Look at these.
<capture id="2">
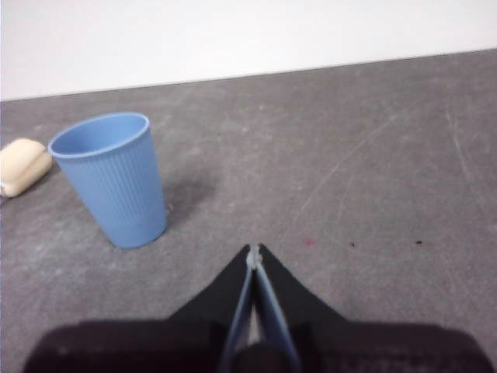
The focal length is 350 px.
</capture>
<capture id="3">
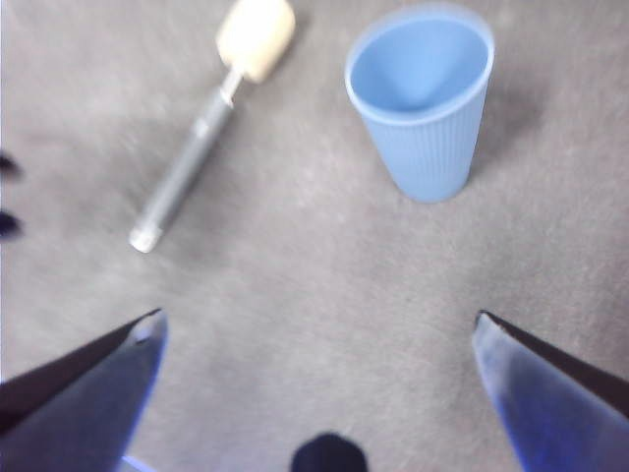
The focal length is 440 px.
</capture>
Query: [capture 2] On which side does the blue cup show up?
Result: Left
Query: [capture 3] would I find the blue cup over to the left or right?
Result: Right
